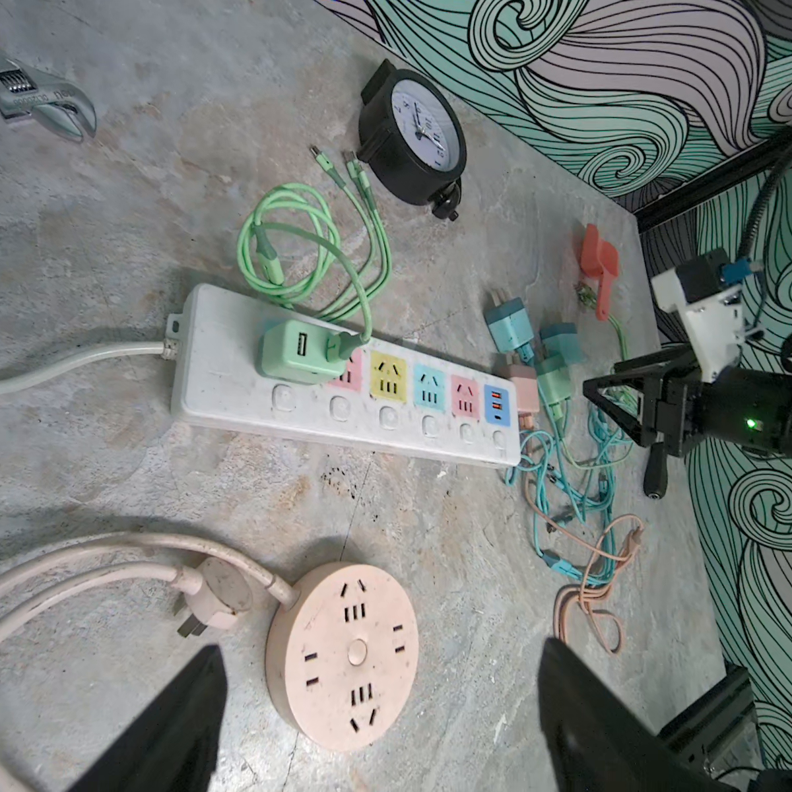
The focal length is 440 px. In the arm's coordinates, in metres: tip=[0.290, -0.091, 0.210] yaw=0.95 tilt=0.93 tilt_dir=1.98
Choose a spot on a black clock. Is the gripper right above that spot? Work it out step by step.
Black clock: pixel (409, 125)
Where the gripper would land: (189, 599)
Offset right in the picture ≈ 0.150 m
Offset up in the picture ≈ 0.380 m
Picture right, in the arm's axes = (cos(yaw), sin(yaw)) = (cos(0.95), sin(0.95)) = (0.582, 0.813)
Picture up, in the arm's axes = (-sin(yaw), cos(yaw)) = (-0.813, 0.582)
Move = offset right × picture right + offset up × picture up = 0.150 × (0.582, 0.813) + 0.380 × (-0.813, 0.582) = (-0.222, 0.343) m
New position = tip + move = (0.290, -0.091) + (-0.222, 0.343) = (0.068, 0.252) m
Distance to move = √((-0.222)² + 0.343²) = 0.409 m
Lined up (within 0.02 m)? 0.409 ≥ 0.02, so no
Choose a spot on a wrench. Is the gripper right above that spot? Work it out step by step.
Wrench: pixel (31, 94)
Where the gripper would land: (189, 599)
Offset right in the picture ≈ -0.112 m
Offset up in the picture ≈ 0.256 m
Picture right, in the arm's axes = (cos(yaw), sin(yaw)) = (cos(0.95), sin(0.95)) = (0.582, 0.813)
Picture up, in the arm's axes = (-sin(yaw), cos(yaw)) = (-0.813, 0.582)
Move = offset right × picture right + offset up × picture up = -0.112 × (0.582, 0.813) + 0.256 × (-0.813, 0.582) = (-0.273, 0.058) m
New position = tip + move = (0.290, -0.091) + (-0.273, 0.058) = (0.017, -0.033) m
Distance to move = √((-0.273)² + 0.058²) = 0.279 m
Lined up (within 0.02 m)? 0.279 ≥ 0.02, so no
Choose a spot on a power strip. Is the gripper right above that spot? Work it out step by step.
Power strip: pixel (414, 405)
Where the gripper would land: (189, 599)
Offset right in the picture ≈ 0.152 m
Offset up in the picture ≈ 0.124 m
Picture right, in the arm's axes = (cos(yaw), sin(yaw)) = (cos(0.95), sin(0.95)) = (0.582, 0.813)
Picture up, in the arm's axes = (-sin(yaw), cos(yaw)) = (-0.813, 0.582)
Move = offset right × picture right + offset up × picture up = 0.152 × (0.582, 0.813) + 0.124 × (-0.813, 0.582) = (-0.012, 0.196) m
New position = tip + move = (0.290, -0.091) + (-0.012, 0.196) = (0.278, 0.105) m
Distance to move = √((-0.012)² + 0.196²) = 0.196 m
Lined up (within 0.02 m)? 0.196 ≥ 0.02, so no
